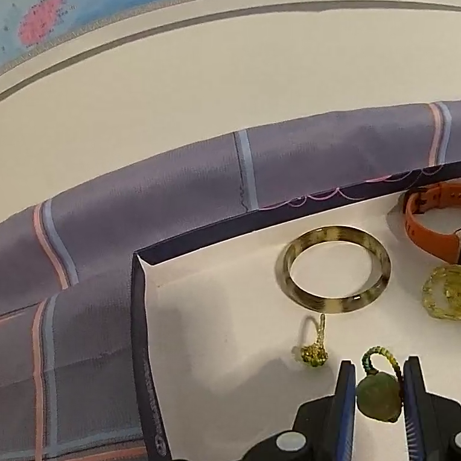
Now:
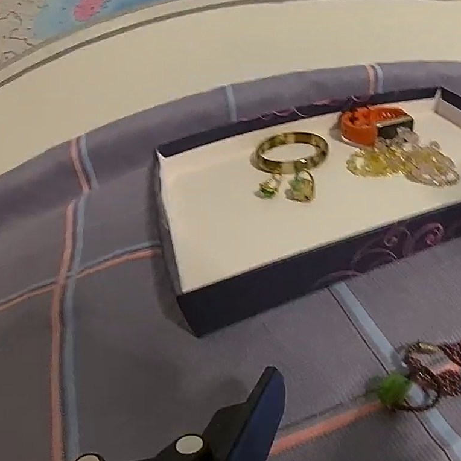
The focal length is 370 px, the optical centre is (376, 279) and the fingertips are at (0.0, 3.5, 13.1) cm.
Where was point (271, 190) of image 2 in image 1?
[318, 361]
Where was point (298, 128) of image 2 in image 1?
[344, 220]
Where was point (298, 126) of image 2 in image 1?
[343, 215]
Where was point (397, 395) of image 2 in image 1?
out of view
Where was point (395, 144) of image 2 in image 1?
out of view
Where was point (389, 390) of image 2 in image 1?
out of view
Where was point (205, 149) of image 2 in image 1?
[209, 250]
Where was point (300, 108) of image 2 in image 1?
[348, 190]
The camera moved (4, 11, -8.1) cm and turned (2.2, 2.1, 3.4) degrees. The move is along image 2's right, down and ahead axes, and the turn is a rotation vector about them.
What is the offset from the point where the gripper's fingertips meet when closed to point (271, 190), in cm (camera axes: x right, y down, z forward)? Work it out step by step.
Same point in image 1: (318, 361)
Lens distortion: small
Corrected for the turn = (318, 361) rotated by (-2.2, -2.1, -3.4) degrees = (309, 380)
Parallax in y = 380 − 190 = 190 px
Pixels from centre = 380 − 279 = 101 px
Depth = (focal length × move down − pixels from centre × move ahead) / parallax = (370 × 11 − 101 × (-8.1)) / 190 = (4070 − (-818.1)) / 190 = 4888.1 / 190 = 25.7 cm
Right of the camera ≈ -7.6 cm
Down from the camera ≈ -6.5 cm
From the fingertips = (right, down, depth) − fingertips = (-7.6, -6.5, 25.7) − (0.0, 3.5, 13.1) = (-7.6, -10.0, 12.6) cm
Is that point where the fingertips would close? no
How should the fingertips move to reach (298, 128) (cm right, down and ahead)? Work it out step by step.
Same point in image 1: (344, 220)
Lens distortion: too large to triangulate
Depth by eye ≈ 31.5 cm
Right of the camera ≈ -7.1 cm
Down from the camera ≈ -13.9 cm
From the fingertips = (right, down, depth) − fingertips = (-7.1, -13.9, 31.5) − (0.0, 3.5, 13.1) = (-7.1, -17.4, 18.4) cm
Is that point where the fingertips would close? no
